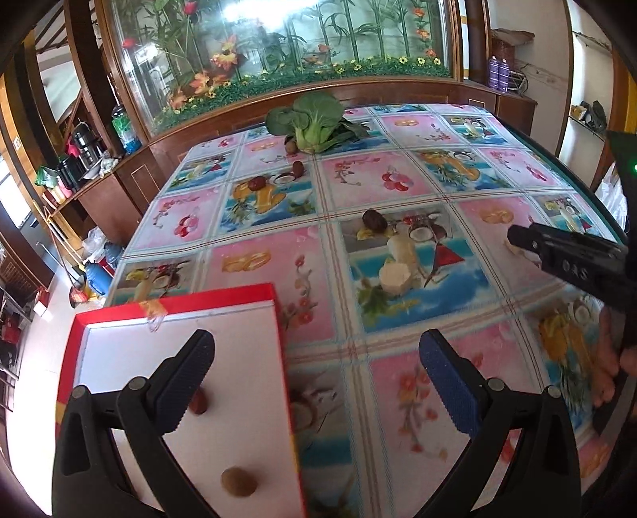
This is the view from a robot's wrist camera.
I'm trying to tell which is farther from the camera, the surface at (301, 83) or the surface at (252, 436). The surface at (301, 83).
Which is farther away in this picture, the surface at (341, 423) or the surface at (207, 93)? The surface at (207, 93).
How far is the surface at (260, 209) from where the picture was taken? 297 millimeters.
